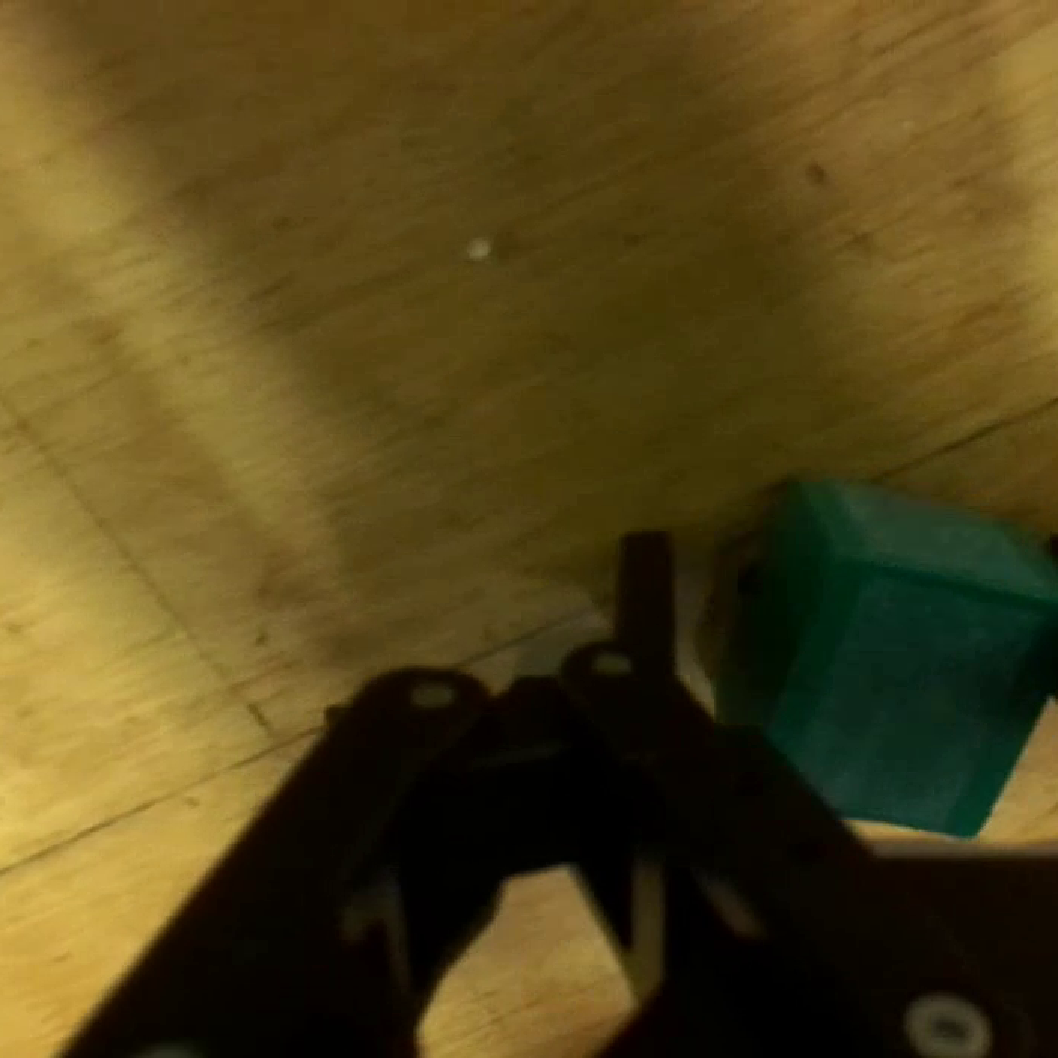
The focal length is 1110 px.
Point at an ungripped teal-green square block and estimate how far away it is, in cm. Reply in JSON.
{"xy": [924, 684], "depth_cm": 14.2}
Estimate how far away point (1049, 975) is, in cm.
8.2
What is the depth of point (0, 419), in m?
0.140
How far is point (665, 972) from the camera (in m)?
0.088
